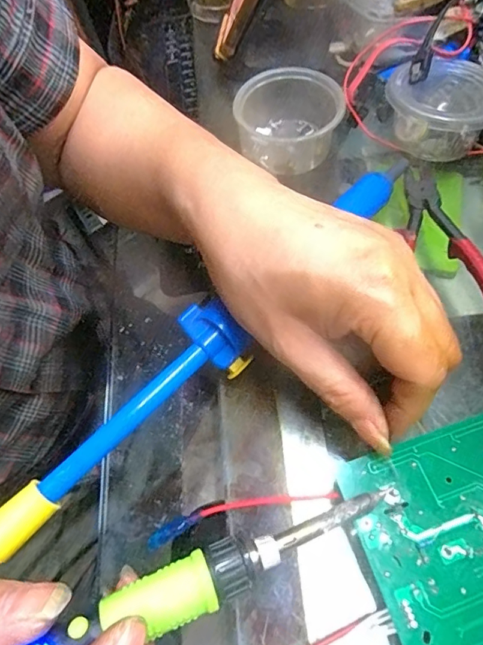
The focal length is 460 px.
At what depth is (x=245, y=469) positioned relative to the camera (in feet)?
0.803

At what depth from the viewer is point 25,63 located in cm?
28.4

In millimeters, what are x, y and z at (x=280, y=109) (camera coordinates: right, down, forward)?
(33, -168, 357)

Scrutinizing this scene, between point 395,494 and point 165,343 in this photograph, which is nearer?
point 395,494

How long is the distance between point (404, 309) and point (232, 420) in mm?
120

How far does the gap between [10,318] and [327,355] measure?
23.3 centimetres

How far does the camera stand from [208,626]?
12.27 inches

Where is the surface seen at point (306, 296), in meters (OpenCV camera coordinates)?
(0.028, -0.010, 0.186)

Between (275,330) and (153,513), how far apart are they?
0.708 feet

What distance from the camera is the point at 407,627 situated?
0.182 meters

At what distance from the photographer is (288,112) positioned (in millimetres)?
358

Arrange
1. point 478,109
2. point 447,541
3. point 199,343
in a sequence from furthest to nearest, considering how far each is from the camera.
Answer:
point 478,109 → point 199,343 → point 447,541

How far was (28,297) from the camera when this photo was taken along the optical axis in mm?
344

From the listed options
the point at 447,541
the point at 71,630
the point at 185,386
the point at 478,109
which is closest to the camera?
the point at 71,630

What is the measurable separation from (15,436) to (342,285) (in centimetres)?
29.6

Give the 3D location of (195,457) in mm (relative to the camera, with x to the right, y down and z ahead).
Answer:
(-34, 107, 365)

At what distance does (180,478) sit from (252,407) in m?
0.135

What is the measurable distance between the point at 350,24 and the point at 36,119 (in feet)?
0.831

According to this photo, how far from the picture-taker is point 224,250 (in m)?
0.205

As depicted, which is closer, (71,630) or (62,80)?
(71,630)

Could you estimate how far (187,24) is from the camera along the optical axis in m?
0.605

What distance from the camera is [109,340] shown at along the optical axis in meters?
0.412

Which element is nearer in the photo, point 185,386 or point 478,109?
point 478,109
